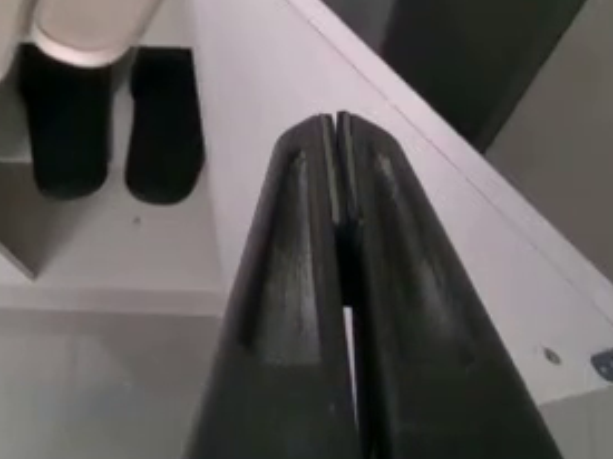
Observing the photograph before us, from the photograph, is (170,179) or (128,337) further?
(128,337)

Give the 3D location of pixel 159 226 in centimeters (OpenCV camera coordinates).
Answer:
(-20.2, -0.6, 100.2)

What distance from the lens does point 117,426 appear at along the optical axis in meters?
1.077

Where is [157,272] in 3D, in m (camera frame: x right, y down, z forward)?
(-0.202, 0.057, 0.987)

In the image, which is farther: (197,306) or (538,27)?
(197,306)

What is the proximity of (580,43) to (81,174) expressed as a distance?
0.518 metres

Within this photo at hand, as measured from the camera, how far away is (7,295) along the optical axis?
1.082m

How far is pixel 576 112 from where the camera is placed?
1.623 feet

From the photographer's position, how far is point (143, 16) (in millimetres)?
546

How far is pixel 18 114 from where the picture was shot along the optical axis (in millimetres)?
767

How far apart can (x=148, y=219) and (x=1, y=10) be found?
49.2 centimetres

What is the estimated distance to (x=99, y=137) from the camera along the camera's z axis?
0.769 metres

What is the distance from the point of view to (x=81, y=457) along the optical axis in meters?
1.065

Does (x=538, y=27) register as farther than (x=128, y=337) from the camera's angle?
No

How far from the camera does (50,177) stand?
2.469ft

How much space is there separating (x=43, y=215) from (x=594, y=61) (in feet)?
2.527

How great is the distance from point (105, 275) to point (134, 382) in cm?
19.7
